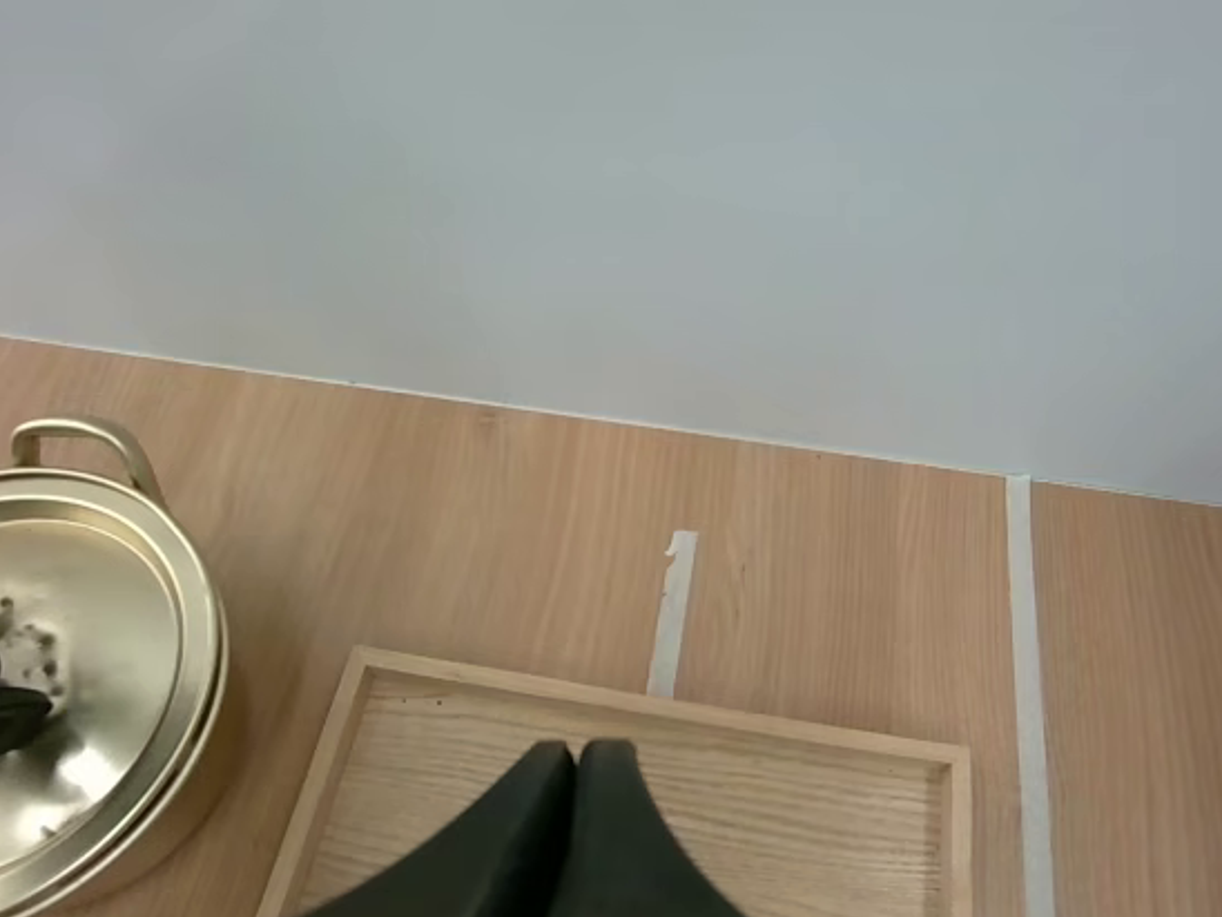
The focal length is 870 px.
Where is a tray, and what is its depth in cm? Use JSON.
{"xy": [632, 690], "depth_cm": 38.5}
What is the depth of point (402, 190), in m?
0.338
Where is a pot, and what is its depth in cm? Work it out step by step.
Pixel: (92, 670)
Opposite edges: (94, 420), (94, 877)
Span in the image = 877 - 420 = 457 px
Physical span ~ 17.0 cm
Distance = focal length * physical span / span in the image = 870 * 17.0 / 457 = 32.4 cm
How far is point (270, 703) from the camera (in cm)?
37.8
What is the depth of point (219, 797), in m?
0.356
